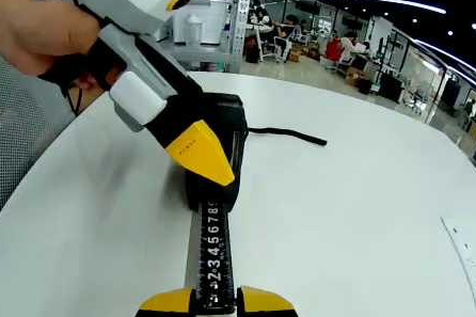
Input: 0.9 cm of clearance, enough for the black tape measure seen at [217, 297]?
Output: No
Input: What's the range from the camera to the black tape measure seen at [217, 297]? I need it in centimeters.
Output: 11.5 cm
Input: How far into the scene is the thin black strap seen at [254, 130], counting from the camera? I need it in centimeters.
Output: 29.4 cm
